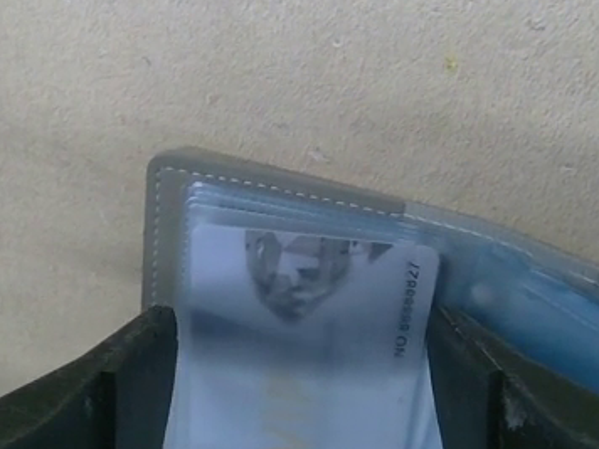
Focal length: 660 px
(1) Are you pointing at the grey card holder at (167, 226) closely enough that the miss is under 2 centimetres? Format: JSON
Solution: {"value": false}
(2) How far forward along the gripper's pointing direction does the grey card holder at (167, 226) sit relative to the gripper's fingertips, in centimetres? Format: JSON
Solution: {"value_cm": 2.5}
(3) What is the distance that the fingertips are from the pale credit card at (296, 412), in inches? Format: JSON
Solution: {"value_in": 1.0}
